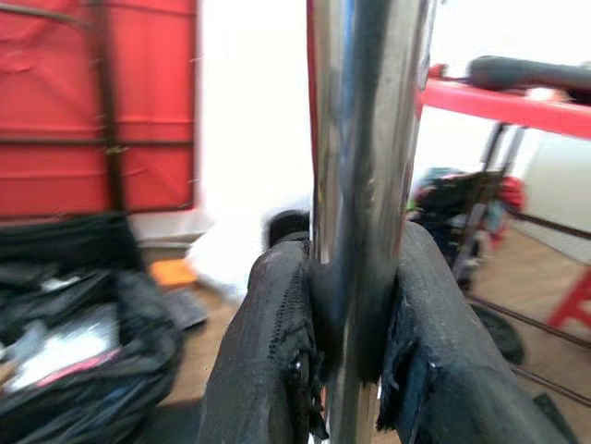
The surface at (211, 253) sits 113 cm from the camera.
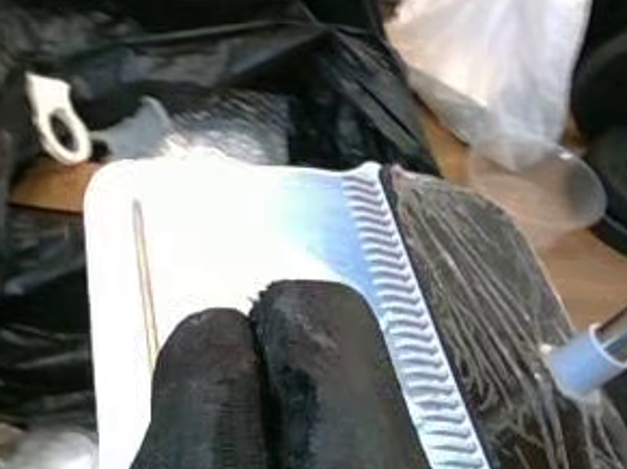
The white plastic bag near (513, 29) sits 114 cm from the camera.
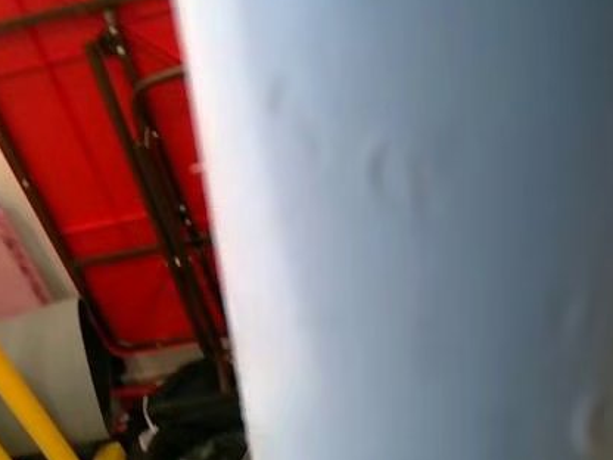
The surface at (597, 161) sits 9 cm from the camera.
